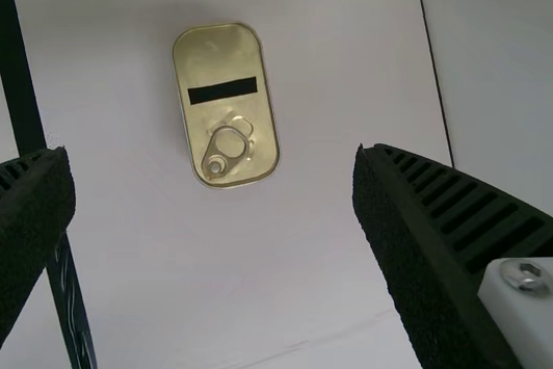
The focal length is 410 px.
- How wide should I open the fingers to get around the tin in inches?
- 2.2 in
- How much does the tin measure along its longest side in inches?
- 3.9 in
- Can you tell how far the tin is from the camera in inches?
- 9.9 in
